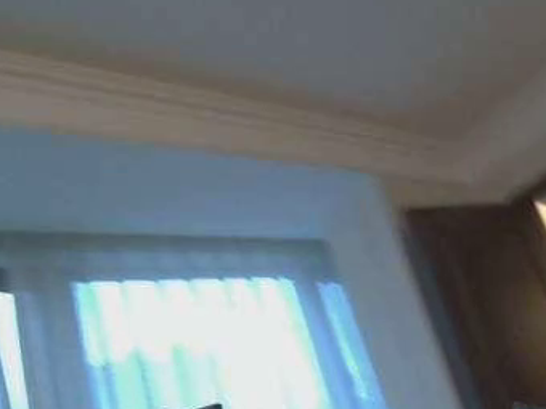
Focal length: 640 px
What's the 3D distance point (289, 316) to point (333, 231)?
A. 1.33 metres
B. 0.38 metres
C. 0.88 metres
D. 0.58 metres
D
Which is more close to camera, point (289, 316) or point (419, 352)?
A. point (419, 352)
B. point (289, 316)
A
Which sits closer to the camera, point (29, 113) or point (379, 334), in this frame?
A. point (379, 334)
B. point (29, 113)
B
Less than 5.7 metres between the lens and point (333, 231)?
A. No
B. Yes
B
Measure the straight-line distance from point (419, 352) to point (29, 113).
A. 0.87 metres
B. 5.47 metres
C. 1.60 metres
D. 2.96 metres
C
